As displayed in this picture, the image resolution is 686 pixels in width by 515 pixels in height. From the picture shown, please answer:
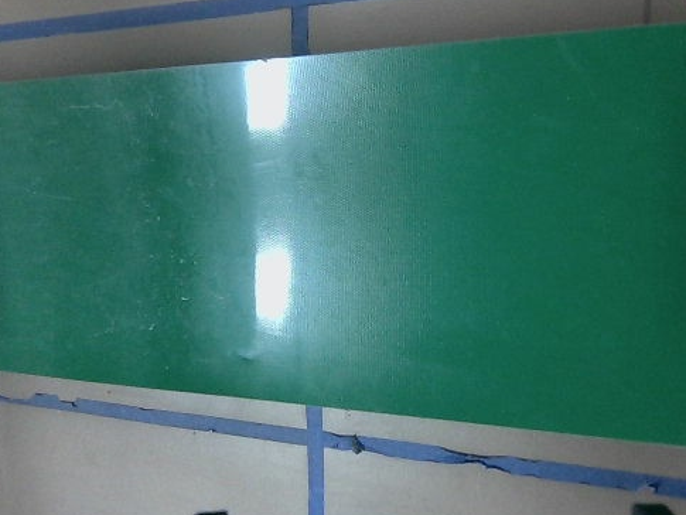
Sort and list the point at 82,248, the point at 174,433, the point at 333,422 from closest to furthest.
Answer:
the point at 82,248 → the point at 333,422 → the point at 174,433

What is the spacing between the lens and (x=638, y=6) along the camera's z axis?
28.1 centimetres

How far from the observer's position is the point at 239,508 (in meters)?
0.403

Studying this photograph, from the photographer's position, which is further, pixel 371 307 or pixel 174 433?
pixel 174 433

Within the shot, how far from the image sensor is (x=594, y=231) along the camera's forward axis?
23.7 cm

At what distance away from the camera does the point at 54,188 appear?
1.081ft

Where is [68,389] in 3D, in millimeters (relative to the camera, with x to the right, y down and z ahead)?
(-183, 89, 444)

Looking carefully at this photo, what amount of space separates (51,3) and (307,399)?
0.289 m

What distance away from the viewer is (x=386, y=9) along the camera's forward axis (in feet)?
1.066

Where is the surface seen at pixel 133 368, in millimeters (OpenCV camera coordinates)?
(-102, 54, 324)

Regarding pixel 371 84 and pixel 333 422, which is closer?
pixel 371 84

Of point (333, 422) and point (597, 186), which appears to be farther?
point (333, 422)

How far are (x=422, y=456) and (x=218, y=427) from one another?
0.424ft

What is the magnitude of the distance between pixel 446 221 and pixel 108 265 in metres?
0.169

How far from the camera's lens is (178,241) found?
0.306 metres

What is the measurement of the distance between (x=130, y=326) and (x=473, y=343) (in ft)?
0.549

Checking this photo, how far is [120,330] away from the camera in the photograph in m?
0.325

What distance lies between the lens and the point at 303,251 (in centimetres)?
28.3

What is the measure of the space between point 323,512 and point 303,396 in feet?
0.416

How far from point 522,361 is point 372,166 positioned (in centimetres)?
9.8

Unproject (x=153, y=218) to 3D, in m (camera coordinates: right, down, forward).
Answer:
(-0.088, -0.018, 0.310)

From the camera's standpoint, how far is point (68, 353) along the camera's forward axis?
33.9 centimetres

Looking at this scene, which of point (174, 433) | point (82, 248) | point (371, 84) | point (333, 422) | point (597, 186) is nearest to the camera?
point (597, 186)
